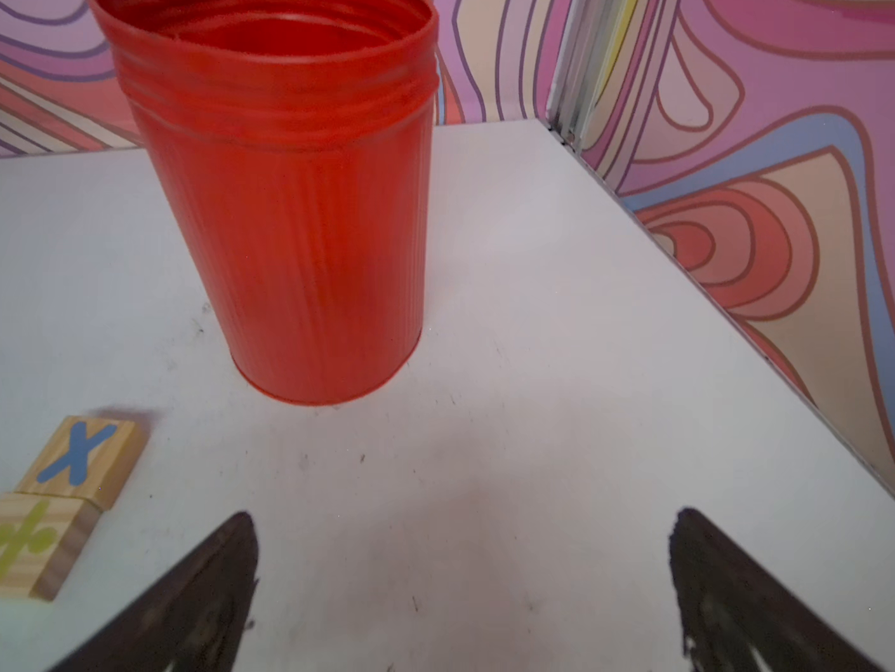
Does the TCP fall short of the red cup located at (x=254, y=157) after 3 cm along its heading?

Yes

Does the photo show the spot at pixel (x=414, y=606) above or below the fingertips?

The spot at pixel (x=414, y=606) appears below the fingertips in the photo.

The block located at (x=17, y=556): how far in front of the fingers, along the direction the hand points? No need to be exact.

Still 3 cm.

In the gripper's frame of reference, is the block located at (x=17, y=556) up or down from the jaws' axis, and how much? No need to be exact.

Move the gripper 6 cm down.

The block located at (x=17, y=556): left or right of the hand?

For the block located at (x=17, y=556), it's left.

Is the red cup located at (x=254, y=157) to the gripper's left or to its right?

I'd say left.

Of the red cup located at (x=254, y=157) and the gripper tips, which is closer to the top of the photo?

The red cup located at (x=254, y=157) is closer to the top edge than the gripper tips.

